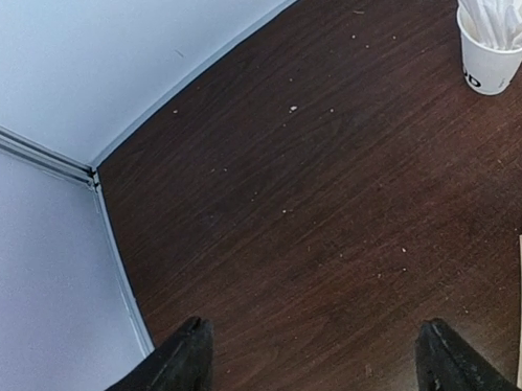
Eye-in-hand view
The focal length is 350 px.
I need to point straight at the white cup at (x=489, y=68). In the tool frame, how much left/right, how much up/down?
Right 0.186 metres and up 0.034 metres
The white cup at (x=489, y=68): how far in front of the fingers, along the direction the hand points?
~0.285 metres
